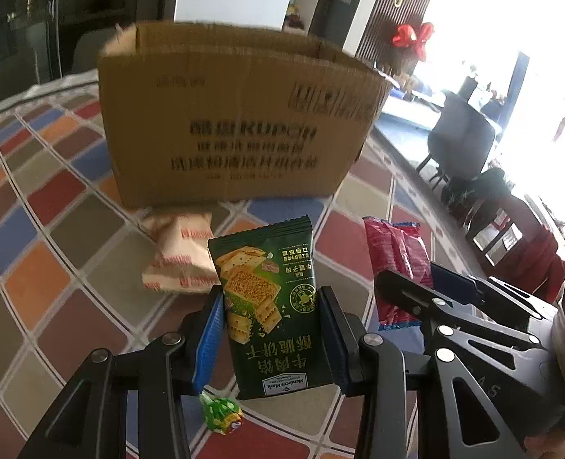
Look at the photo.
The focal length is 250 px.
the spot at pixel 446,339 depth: 3.2 inches.
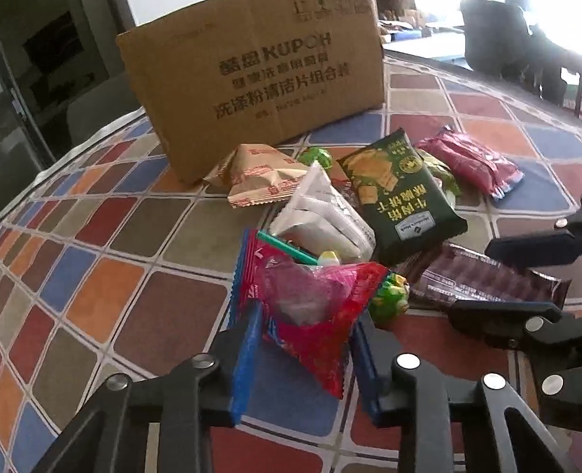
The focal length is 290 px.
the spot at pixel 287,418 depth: 4.4 inches.
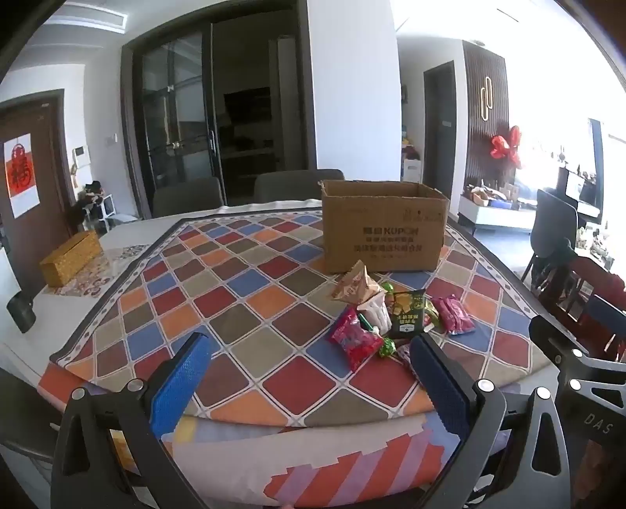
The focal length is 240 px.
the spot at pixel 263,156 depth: 125.6 inches.
